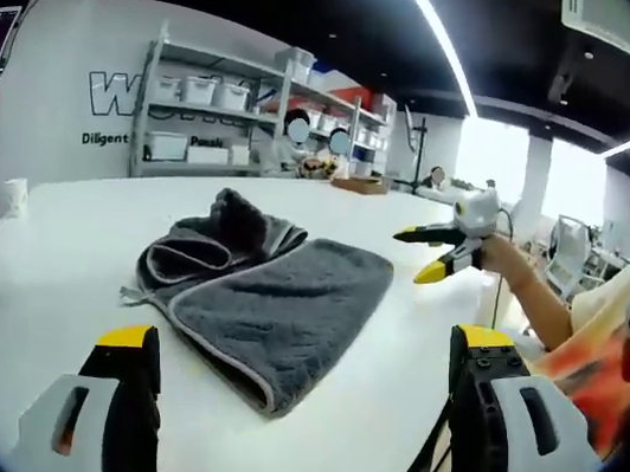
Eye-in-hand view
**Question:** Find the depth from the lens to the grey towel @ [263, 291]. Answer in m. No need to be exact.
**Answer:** The grey towel @ [263, 291] sits about 0.29 m away.

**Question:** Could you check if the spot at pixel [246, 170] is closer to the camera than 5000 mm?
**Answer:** Yes

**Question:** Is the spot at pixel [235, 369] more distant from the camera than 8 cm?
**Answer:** Yes

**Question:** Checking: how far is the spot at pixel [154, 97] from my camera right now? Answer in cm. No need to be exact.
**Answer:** Estimated at 163 cm.

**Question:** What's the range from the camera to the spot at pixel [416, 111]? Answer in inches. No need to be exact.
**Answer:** That's 207 in.

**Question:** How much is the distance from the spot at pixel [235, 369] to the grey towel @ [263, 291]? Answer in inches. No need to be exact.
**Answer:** They're about 5 in apart.

